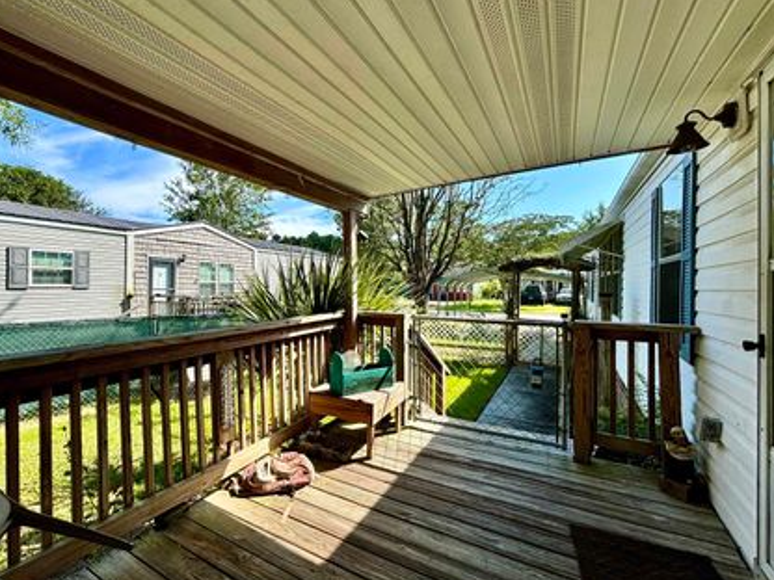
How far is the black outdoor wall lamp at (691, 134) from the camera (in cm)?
217.8
